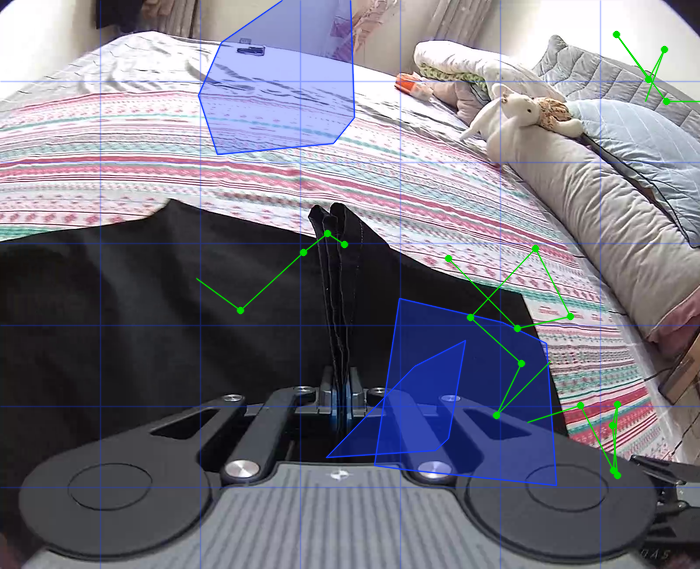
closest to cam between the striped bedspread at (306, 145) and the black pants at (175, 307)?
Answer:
The black pants.
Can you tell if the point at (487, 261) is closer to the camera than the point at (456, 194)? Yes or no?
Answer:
Yes.
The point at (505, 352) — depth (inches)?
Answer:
9.4 in.
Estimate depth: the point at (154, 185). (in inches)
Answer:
10.7 in.
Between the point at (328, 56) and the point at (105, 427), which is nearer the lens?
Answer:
The point at (105, 427).
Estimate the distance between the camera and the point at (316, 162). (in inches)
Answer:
15.1 in.
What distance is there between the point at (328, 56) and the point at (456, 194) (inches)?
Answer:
82.0 in.
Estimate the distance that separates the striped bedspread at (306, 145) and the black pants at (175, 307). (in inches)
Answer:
12.5 in.
